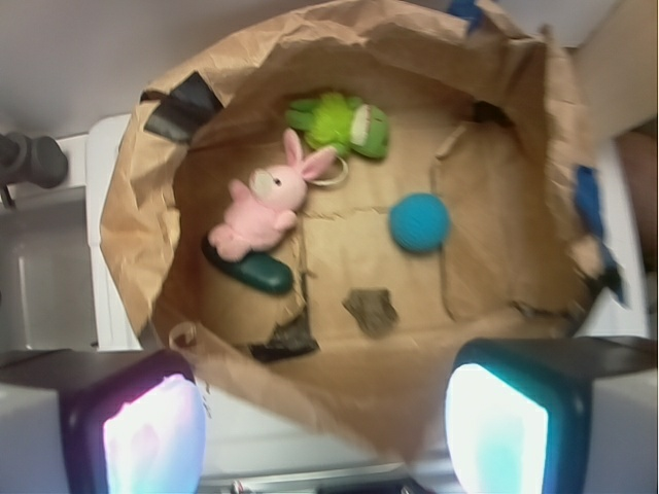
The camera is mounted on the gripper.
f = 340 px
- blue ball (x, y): (418, 223)
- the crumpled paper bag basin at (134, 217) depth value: 16.4 cm
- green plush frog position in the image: (337, 125)
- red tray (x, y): Not in this picture
